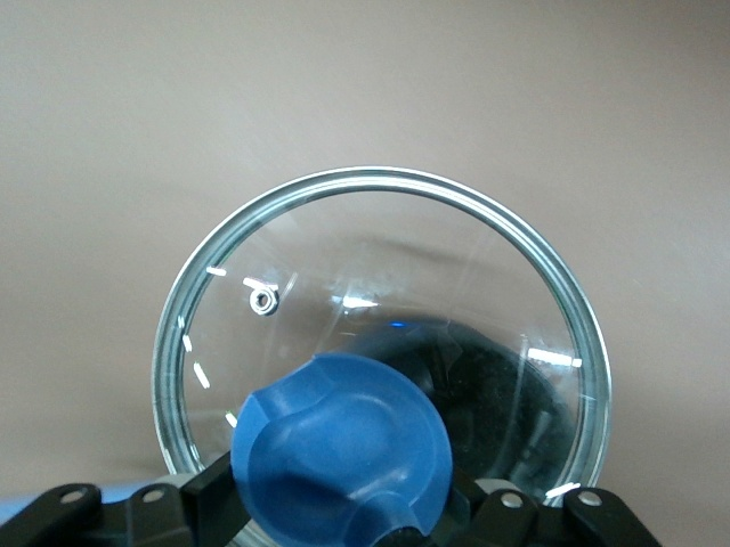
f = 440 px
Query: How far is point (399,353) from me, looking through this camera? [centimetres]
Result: It's 25.6 cm away.
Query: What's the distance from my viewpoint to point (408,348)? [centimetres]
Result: The camera is 26.1 cm from point (408,348).
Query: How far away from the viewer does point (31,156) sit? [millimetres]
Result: It's about 316 mm away.
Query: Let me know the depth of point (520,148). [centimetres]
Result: Roughly 32.0 cm.
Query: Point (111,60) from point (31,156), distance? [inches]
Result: 3.6 in or so.
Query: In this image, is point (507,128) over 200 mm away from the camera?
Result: yep
